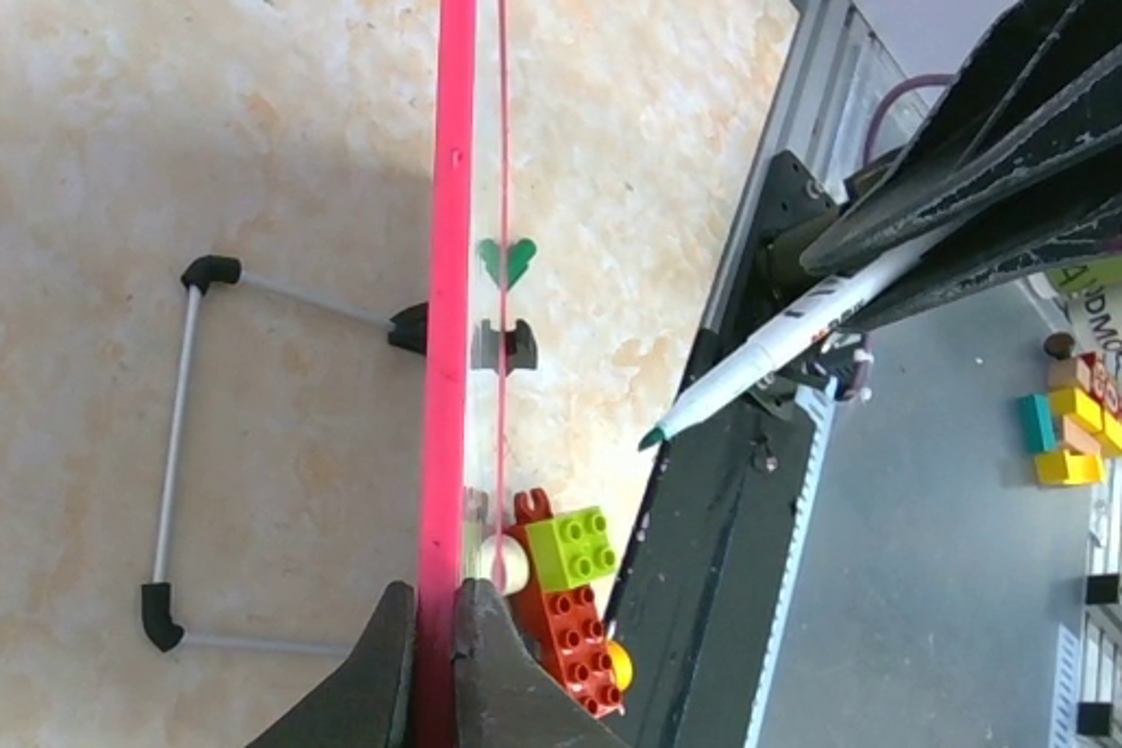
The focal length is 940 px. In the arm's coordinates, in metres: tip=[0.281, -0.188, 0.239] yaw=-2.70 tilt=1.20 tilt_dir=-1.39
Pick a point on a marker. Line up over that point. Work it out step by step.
Marker: pixel (837, 295)
Where the gripper would land: (90, 669)
Error right in the image ~ 0.101 m
Error up in the image ~ 0.076 m
Image right, in the arm's axes = (cos(yaw), sin(yaw)) = (cos(-2.70), sin(-2.70)) = (-0.904, -0.427)
Image up, in the arm's axes = (-sin(yaw), cos(yaw)) = (0.427, -0.904)
Move = error right * image right + error up * image up = 0.101 * (-0.904, -0.427) + 0.076 * (0.427, -0.904) = (-0.059, -0.112) m
Goal = tip + move = (0.281, -0.188) + (-0.059, -0.112) = (0.222, -0.300) m
Distance to move = sqrt((-0.059)**2 + (-0.112)**2) = 0.127 m
Lined up before moving (within 0.02 m)? 0.127 >= 0.02, so no
